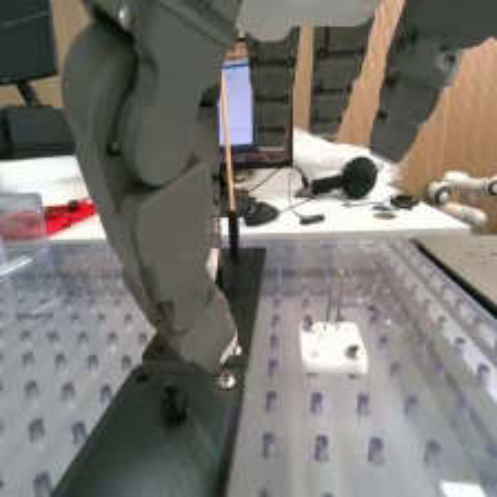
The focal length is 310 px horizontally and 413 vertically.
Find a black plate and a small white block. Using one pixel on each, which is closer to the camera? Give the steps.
Black plate: at (167, 433), depth ≈ 14.0 cm
Small white block: at (331, 347), depth ≈ 18.9 cm
Depths: 14.0 < 18.9
Answer: black plate
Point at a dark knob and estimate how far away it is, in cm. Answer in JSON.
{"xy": [174, 404], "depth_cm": 14.5}
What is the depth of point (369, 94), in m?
2.247
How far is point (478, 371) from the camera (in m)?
0.174
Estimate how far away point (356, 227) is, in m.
0.684
